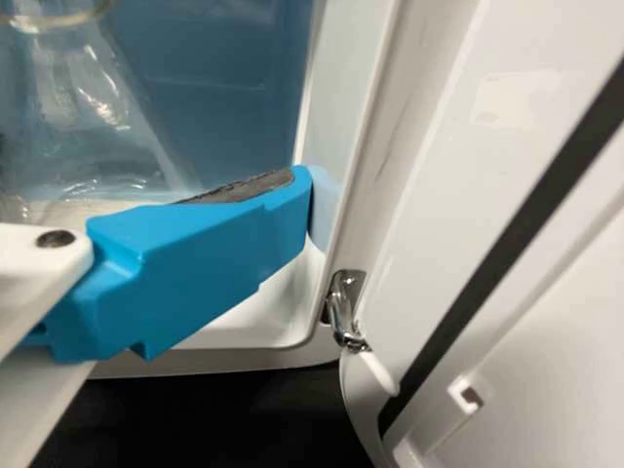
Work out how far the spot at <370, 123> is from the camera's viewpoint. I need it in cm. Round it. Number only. 10
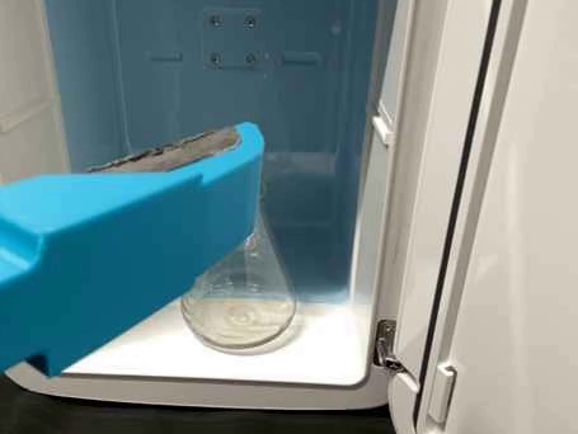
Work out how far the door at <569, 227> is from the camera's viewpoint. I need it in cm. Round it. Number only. 21
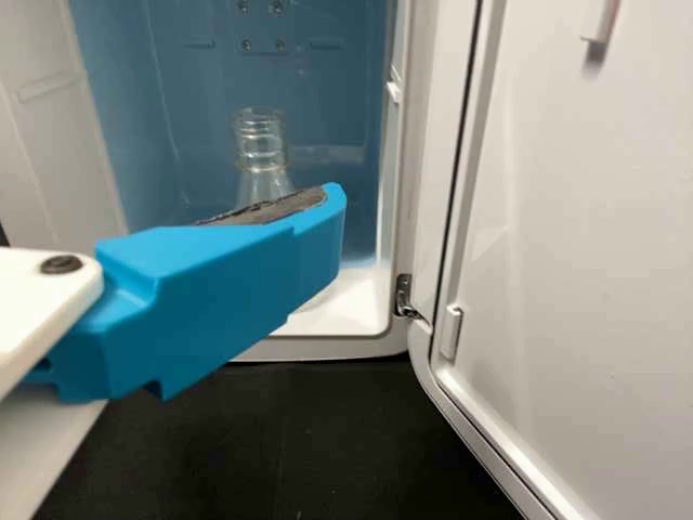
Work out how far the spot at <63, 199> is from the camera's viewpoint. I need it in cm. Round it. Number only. 30
